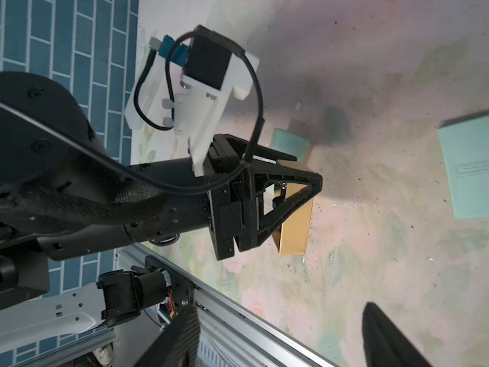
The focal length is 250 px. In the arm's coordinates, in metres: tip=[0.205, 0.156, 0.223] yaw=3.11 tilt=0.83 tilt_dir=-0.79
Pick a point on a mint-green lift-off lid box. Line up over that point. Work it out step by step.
Mint-green lift-off lid box: pixel (487, 191)
Spot straight below the gripper: (403, 236)
Offset right in the image ≈ 0.070 m
Offset up in the image ≈ 0.044 m
Image right, in the arm's axes = (cos(yaw), sin(yaw)) = (cos(3.11), sin(3.11)) = (-1.000, 0.032)
Image up, in the arm's axes = (-sin(yaw), cos(yaw)) = (-0.032, -1.000)
Move = offset right × image right + offset up × image up = 0.070 × (-1.000, 0.032) + 0.044 × (-0.032, -1.000) = (-0.071, -0.042) m
Target = tip + move = (0.205, 0.156) + (-0.071, -0.042) = (0.134, 0.114) m
Distance to move = √((-0.071)² + (-0.042)²) = 0.082 m
Lined up already (within 0.02 m)? 0.082 ≥ 0.02, so no
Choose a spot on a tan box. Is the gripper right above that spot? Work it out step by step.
Tan box: pixel (290, 237)
Spot straight below the gripper: (403, 236)
Offset right in the image ≈ -0.069 m
Offset up in the image ≈ 0.005 m
Image right, in the arm's axes = (cos(yaw), sin(yaw)) = (cos(3.11), sin(3.11)) = (-1.000, 0.032)
Image up, in the arm's axes = (-sin(yaw), cos(yaw)) = (-0.032, -1.000)
Move = offset right × image right + offset up × image up = -0.069 × (-1.000, 0.032) + 0.005 × (-0.032, -1.000) = (0.069, -0.007) m
Target = tip + move = (0.205, 0.156) + (0.069, -0.007) = (0.274, 0.149) m
Distance to move = √(0.069² + (-0.007)²) = 0.069 m
Lined up (within 0.02 m)? 0.069 ≥ 0.02, so no
